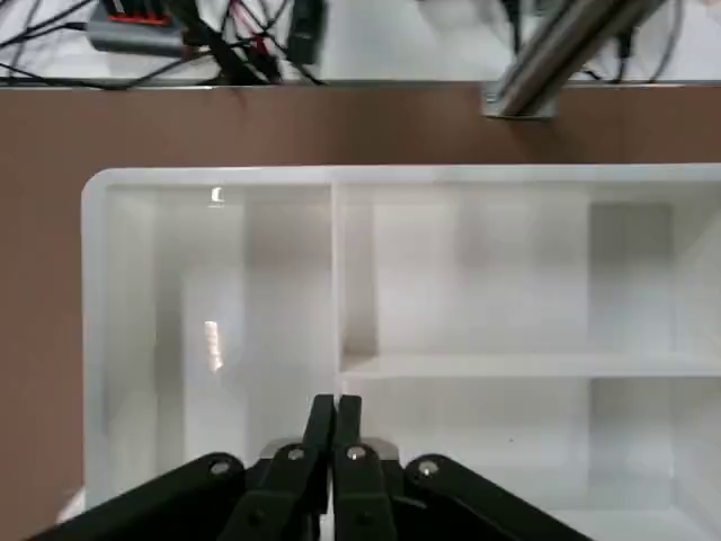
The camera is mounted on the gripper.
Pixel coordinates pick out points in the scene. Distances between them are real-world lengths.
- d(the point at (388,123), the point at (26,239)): 38.8 cm.
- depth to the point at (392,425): 19.1 cm.
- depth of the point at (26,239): 43.8 cm.
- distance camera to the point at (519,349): 19.8 cm.
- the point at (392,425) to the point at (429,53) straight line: 42.5 cm.
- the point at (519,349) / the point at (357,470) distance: 12.2 cm.
